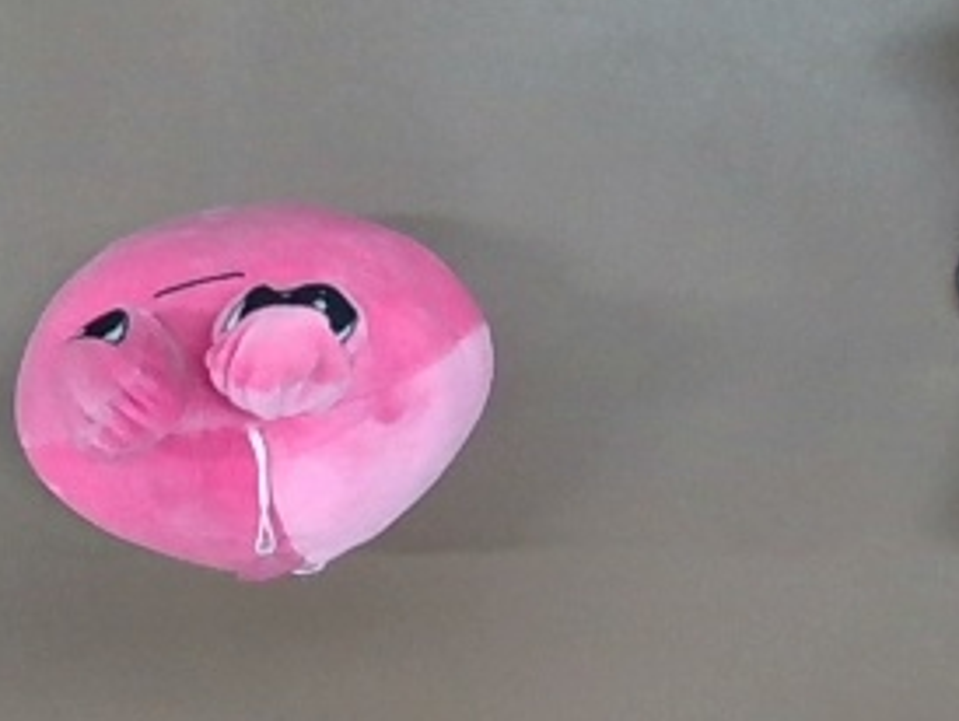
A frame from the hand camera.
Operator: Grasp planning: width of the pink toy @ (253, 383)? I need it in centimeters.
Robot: 16.7 cm
